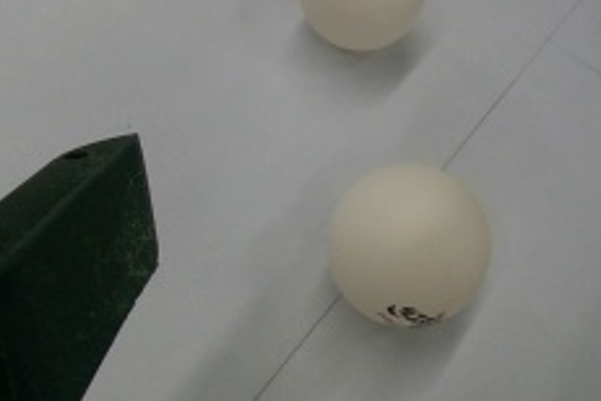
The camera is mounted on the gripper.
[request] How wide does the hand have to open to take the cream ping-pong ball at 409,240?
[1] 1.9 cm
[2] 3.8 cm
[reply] 2
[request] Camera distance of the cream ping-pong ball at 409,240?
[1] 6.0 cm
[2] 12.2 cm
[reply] 2
